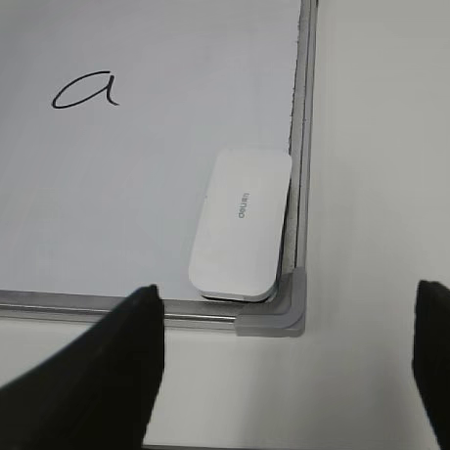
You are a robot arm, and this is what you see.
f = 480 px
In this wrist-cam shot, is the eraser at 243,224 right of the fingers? no
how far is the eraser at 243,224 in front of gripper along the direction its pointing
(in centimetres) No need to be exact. 21
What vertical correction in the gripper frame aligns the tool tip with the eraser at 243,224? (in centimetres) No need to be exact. down: 7
